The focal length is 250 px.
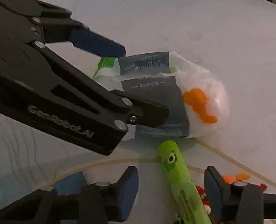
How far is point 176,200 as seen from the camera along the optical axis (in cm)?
16.9

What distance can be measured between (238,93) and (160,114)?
11.7cm

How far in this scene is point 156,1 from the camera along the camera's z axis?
14.86 inches

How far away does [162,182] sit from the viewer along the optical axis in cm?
19.8

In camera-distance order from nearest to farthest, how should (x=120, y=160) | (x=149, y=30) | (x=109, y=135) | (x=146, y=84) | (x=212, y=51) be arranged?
(x=109, y=135)
(x=146, y=84)
(x=120, y=160)
(x=212, y=51)
(x=149, y=30)

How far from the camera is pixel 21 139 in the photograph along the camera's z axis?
0.783ft

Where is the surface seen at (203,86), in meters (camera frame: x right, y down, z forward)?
(0.048, -0.019, 0.184)

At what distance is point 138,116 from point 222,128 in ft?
0.324

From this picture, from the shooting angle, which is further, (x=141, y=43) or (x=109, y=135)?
(x=141, y=43)

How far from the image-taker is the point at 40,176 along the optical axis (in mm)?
212

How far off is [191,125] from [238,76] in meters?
0.108

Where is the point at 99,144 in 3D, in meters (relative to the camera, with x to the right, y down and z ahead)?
(-0.021, 0.017, 0.134)

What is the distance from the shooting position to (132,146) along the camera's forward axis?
22.1cm

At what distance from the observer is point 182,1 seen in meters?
0.372

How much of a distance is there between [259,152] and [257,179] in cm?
2.7

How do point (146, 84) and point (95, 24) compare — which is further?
point (95, 24)

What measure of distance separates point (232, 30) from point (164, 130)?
197mm

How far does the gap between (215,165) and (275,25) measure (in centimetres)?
24.8

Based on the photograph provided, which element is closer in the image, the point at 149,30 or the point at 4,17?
the point at 4,17

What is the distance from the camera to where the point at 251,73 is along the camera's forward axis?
262mm

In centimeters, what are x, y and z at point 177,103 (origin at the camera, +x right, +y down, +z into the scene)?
(2.9, -0.7, 18.8)

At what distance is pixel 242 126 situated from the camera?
0.728ft

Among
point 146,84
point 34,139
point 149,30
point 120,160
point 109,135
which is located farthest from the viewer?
point 149,30
